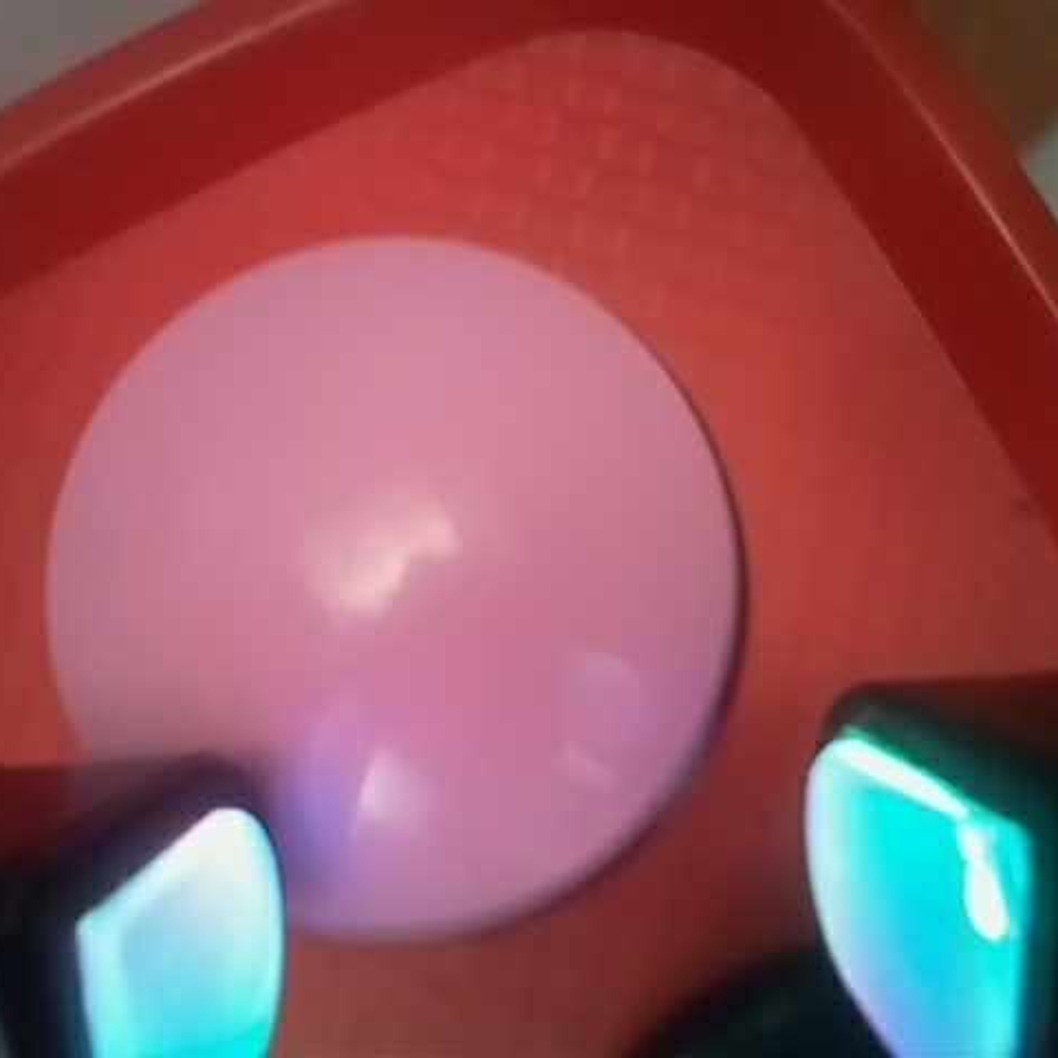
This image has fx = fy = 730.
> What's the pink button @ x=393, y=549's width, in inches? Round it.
roughly 3in
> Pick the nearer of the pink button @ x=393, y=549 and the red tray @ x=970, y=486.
The pink button, I think.
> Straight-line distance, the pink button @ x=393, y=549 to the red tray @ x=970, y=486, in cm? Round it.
My estimate is 9cm.
